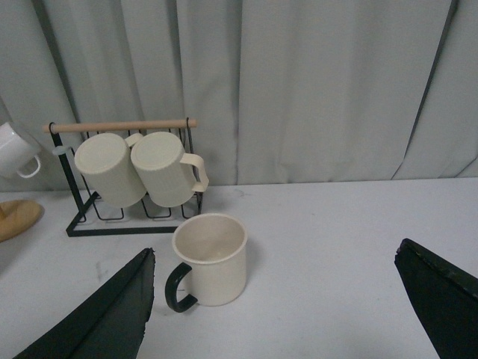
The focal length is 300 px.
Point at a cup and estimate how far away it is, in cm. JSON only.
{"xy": [210, 241], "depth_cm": 43.6}
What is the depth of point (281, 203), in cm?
58.0
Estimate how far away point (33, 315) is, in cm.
38.0
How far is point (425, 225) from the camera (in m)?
0.516
